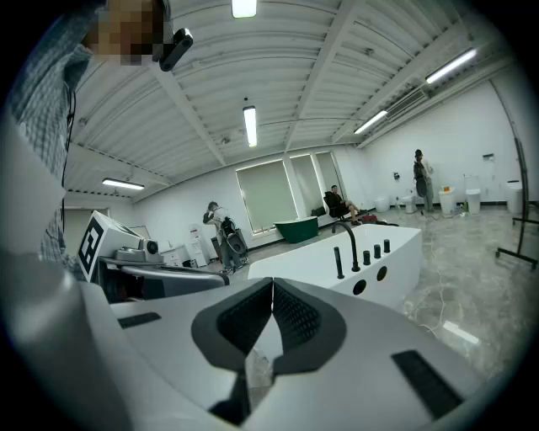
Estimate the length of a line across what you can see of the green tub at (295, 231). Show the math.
Actual span ≈ 107.3 cm
Edges: (280, 233), (318, 227)
Span in the image = √((318 - 280)² + (233 - 227)²) = 38 px
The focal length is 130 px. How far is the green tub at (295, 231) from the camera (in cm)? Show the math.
Distance from the camera = focal length × actual span / span in the image = 130 × 107.3 / 38 = 367.1 cm
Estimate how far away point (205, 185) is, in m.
3.72
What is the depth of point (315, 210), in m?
4.14
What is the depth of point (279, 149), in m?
3.64
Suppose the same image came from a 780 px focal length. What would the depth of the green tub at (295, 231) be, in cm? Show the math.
Distance from the camera = focal length × actual span / span in the image = 780 × 107.3 / 38 = 2202.5 cm
